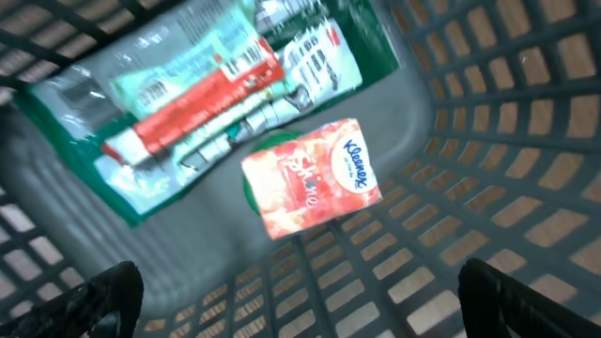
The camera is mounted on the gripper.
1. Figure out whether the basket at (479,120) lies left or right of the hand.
right
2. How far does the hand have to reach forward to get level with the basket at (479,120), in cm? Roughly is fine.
15 cm
